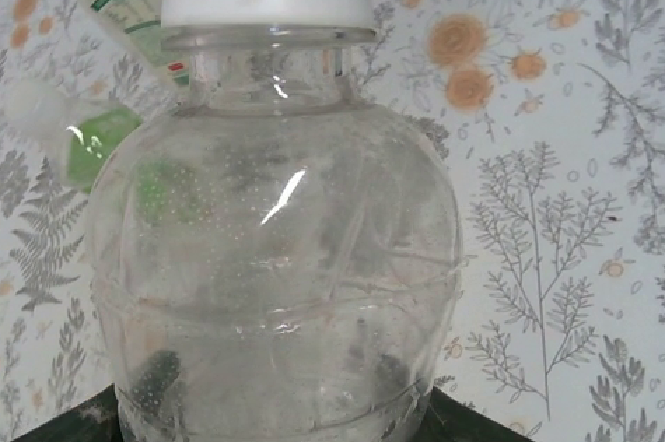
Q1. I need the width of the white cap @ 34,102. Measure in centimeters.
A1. roughly 3.4 centimeters

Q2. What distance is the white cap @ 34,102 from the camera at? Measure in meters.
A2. roughly 0.315 meters

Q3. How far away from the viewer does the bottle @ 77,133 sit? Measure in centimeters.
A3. roughly 33.5 centimeters

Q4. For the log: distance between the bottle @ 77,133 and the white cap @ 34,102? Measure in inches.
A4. roughly 1.2 inches

